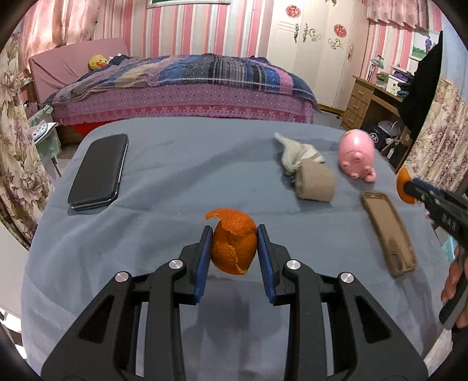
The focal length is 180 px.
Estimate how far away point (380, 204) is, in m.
0.231
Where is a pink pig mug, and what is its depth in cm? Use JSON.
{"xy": [356, 155], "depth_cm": 25.1}
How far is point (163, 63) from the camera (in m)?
1.168
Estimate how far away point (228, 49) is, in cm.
226.2
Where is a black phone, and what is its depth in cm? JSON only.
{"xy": [97, 173], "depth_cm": 20.1}
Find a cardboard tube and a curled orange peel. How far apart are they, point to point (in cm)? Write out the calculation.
Cardboard tube: at (316, 182), depth ≈ 21.6 cm
Curled orange peel: at (234, 240), depth ≈ 10.4 cm
Gap across the image ≈ 11.2 cm
Depth gap = 21.6 - 10.4 = 11.2 cm
Distance = √(gap across the image² + depth gap²) = √(11.2² + 11.2²) = 15.8 cm
